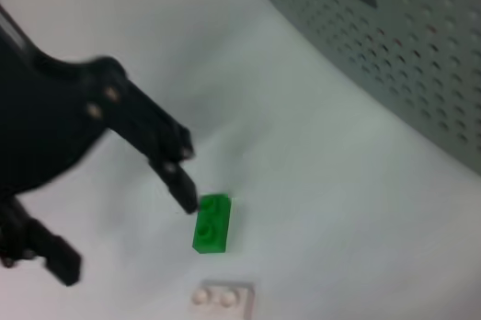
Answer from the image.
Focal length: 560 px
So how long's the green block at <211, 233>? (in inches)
about 1.3 inches
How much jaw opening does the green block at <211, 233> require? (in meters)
about 0.017 meters
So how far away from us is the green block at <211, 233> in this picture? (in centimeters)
about 29.5 centimeters
